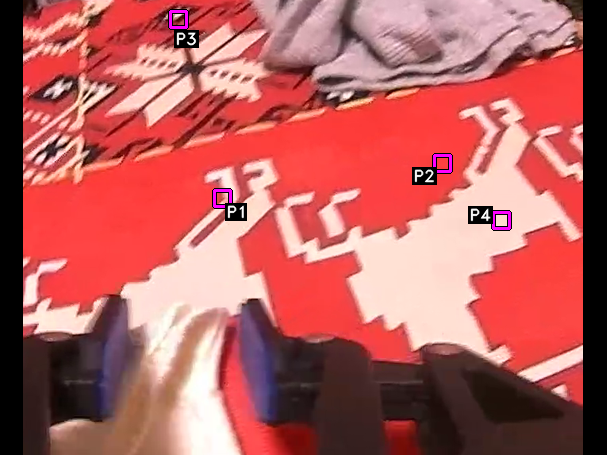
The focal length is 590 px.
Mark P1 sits 225 millimeters from the camera.
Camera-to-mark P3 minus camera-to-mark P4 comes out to 135 millimeters.
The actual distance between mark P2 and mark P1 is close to 87 millimeters.
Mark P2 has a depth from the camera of 227 millimeters.
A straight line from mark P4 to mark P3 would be 235 millimeters long.
